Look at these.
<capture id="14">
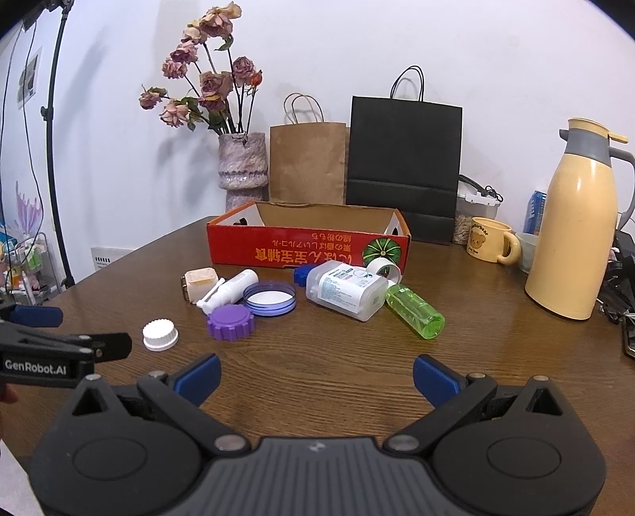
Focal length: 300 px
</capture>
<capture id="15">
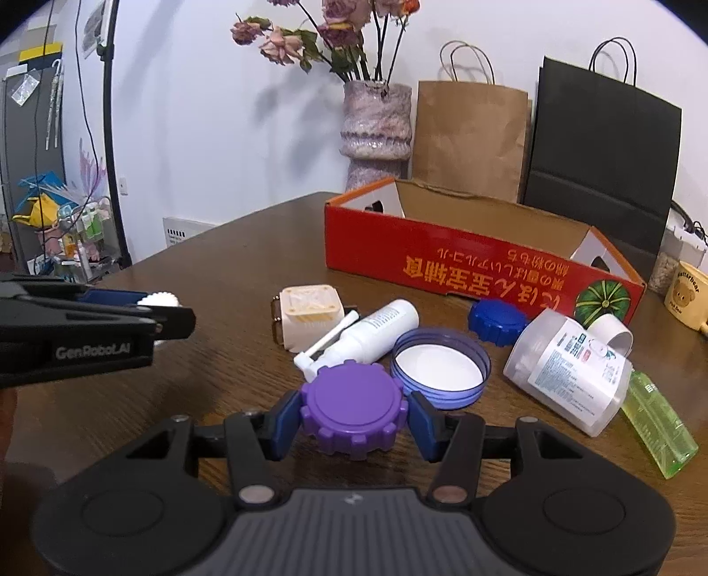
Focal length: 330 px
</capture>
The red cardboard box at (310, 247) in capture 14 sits 45.8 centimetres from the camera.
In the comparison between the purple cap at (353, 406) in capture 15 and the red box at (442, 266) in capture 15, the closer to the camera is the purple cap.
